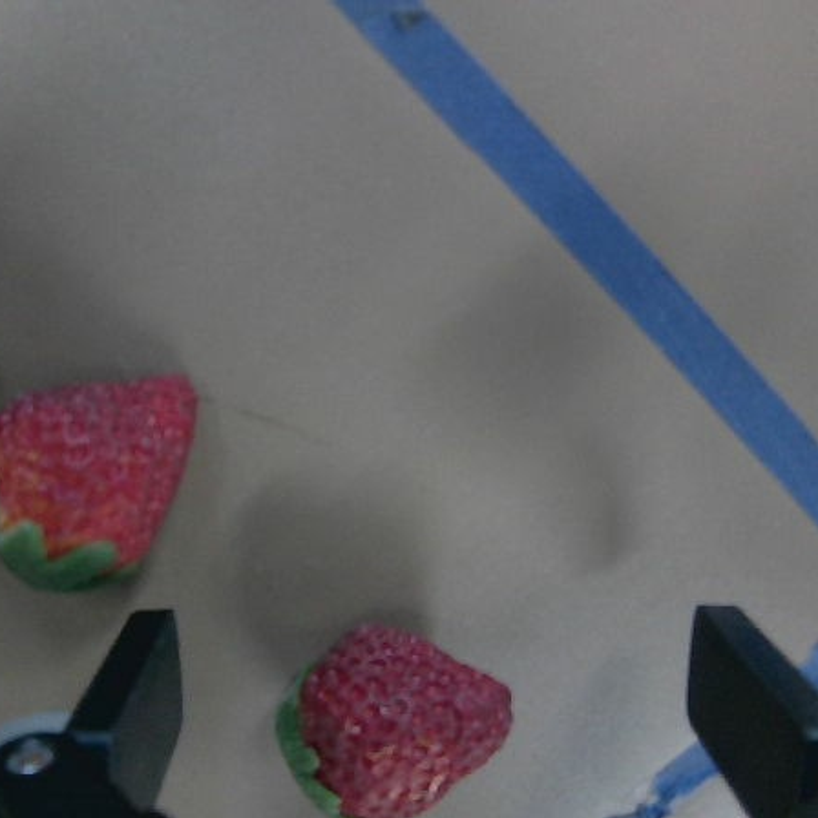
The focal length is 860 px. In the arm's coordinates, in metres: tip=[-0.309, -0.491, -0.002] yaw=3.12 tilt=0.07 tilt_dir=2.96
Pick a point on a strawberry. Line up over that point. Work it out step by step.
Strawberry: at (81, 464)
Spot straight below the gripper: (430, 642)
Error right in the picture: about -0.052 m
Error up in the picture: about 0.043 m
Picture right, in the arm's axes = (cos(yaw), sin(yaw)) = (cos(3.12), sin(3.12)) = (-1.000, 0.022)
Picture up, in the arm's axes = (-sin(yaw), cos(yaw)) = (-0.022, -1.000)
Move = error right * picture right + error up * picture up = -0.052 * (-1.000, 0.022) + 0.043 * (-0.022, -1.000) = (0.051, -0.044) m
New position = tip + move = (-0.309, -0.491) + (0.051, -0.044) = (-0.258, -0.535) m
Length of the move = sqrt(0.051^2 + (-0.044)^2) = 0.067 m
Lined up to begin with (within 0.02 m)? 0.067 >= 0.02, so no
